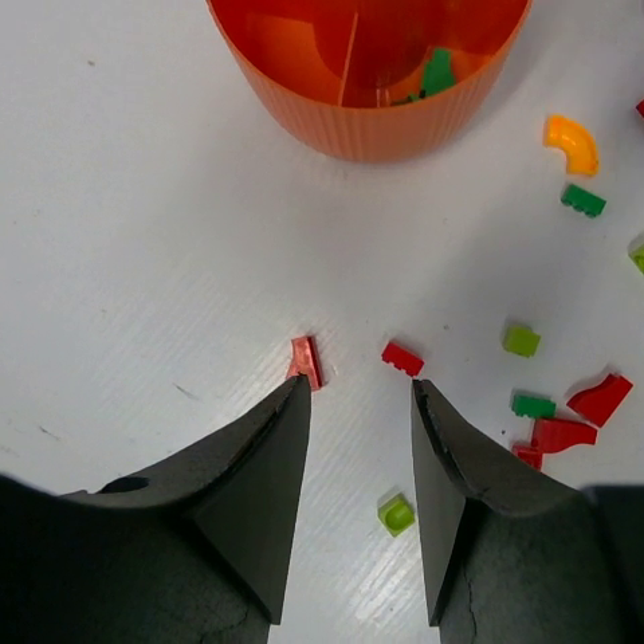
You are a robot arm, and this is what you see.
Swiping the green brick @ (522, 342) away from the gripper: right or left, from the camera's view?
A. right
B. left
A.

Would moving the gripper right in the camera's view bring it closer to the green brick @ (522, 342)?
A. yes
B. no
A.

